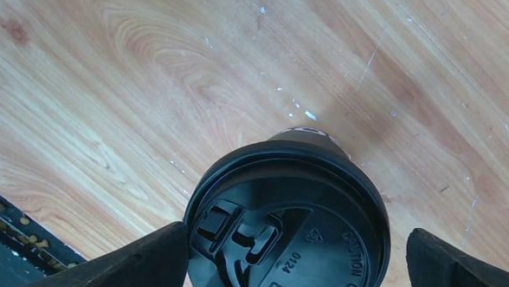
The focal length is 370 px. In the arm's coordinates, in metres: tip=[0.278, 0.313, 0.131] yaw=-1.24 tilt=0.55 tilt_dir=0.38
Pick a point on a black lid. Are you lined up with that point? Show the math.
Black lid: pixel (286, 215)
Spot straight below the gripper: (296, 231)
Gap right in the picture: about -0.003 m
Gap up in the picture: about 0.012 m
Picture right, in the arm's axes = (cos(yaw), sin(yaw)) = (cos(-1.24), sin(-1.24)) = (0.325, -0.946)
Picture up, in the arm's axes = (-sin(yaw), cos(yaw)) = (0.946, 0.325)
Move = gap right * picture right + gap up * picture up = -0.003 * (0.325, -0.946) + 0.012 * (0.946, 0.325) = (0.010, 0.007) m
Goal = tip + move = (0.278, 0.313) + (0.010, 0.007) = (0.288, 0.320) m
Length of the move = sqrt(0.010^2 + 0.007^2) = 0.012 m
Lined up (within 0.02 m)? 0.012 < 0.02, so yes
